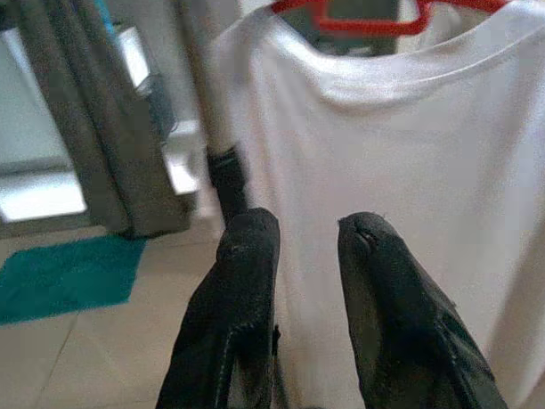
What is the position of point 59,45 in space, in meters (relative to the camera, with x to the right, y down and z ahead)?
(-0.550, -0.409, 0.941)

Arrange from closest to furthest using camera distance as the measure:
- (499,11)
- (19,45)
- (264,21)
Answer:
(499,11)
(264,21)
(19,45)

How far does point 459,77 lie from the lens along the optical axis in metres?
0.221

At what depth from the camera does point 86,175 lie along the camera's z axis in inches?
45.49

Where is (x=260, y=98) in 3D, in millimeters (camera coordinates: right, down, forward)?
(-10, -87, 300)

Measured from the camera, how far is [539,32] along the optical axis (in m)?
0.181

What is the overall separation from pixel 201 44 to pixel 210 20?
1.3cm

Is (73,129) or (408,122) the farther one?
(73,129)

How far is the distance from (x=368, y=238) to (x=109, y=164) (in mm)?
1212

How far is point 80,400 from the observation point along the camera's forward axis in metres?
0.930

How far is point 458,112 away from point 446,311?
0.202 metres

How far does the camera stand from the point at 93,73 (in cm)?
100.0

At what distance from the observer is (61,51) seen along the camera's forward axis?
0.947m

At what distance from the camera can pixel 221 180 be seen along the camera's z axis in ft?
0.860

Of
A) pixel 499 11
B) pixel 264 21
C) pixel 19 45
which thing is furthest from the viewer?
pixel 19 45

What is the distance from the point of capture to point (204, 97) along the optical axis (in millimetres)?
222

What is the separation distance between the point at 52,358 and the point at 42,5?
36.96 inches

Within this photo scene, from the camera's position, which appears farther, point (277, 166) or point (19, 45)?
point (19, 45)

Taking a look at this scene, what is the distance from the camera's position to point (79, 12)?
3.018 feet

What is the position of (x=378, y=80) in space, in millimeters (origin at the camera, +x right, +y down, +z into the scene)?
(72, -84, 244)

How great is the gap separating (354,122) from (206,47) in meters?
0.120

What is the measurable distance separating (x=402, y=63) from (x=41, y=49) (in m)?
1.012

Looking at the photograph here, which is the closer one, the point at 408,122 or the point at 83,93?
the point at 408,122
